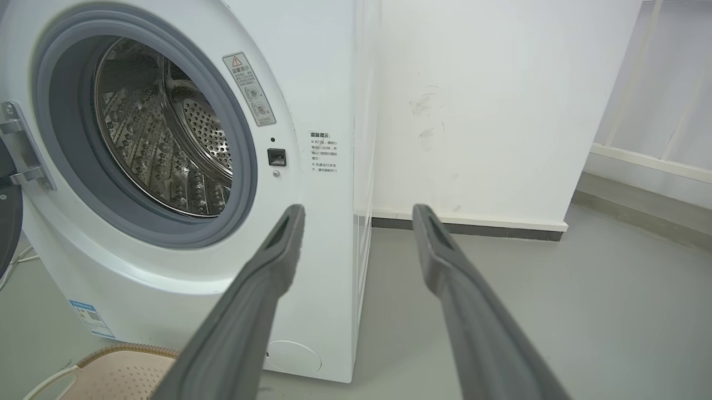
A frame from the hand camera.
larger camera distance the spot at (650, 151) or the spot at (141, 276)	The spot at (650, 151).
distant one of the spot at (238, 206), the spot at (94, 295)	The spot at (94, 295).
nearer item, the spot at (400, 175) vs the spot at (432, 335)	The spot at (432, 335).
